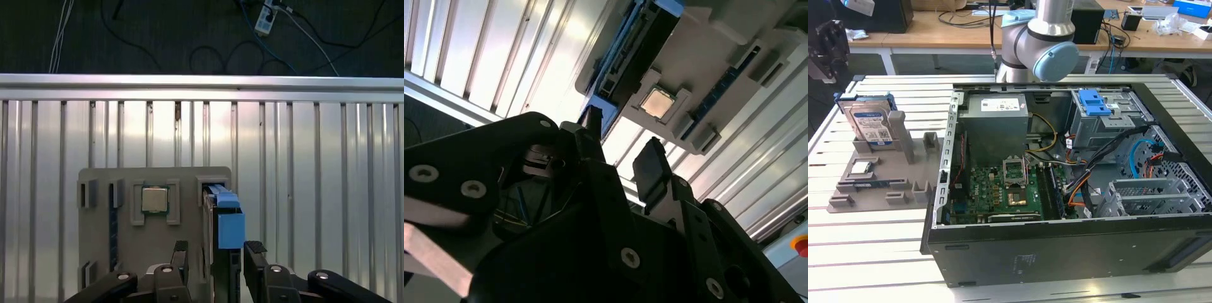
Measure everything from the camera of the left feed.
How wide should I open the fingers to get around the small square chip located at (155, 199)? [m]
around 0.033 metres
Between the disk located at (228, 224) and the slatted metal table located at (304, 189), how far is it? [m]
around 0.206 metres
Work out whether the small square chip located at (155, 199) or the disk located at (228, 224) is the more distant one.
the small square chip
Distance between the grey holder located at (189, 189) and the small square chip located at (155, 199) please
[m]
around 0.047 metres
